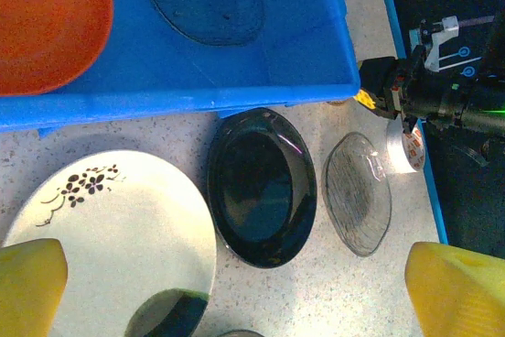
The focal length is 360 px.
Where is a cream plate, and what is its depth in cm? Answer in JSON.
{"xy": [131, 222], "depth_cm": 25.9}
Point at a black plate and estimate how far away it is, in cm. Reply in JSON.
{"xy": [261, 173], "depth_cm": 35.1}
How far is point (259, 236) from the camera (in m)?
0.333
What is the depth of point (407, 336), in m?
0.495
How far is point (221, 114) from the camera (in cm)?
31.0
